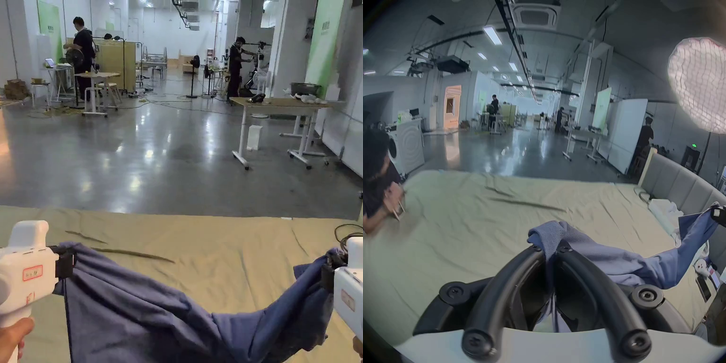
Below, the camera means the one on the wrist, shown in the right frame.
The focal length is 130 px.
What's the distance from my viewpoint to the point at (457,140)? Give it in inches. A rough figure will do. 149 in.
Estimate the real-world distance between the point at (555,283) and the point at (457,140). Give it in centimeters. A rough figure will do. About 495 cm.
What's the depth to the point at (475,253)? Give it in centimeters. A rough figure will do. That's 38 cm.
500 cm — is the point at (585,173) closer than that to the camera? yes
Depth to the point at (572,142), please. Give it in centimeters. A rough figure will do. Close to 368 cm.
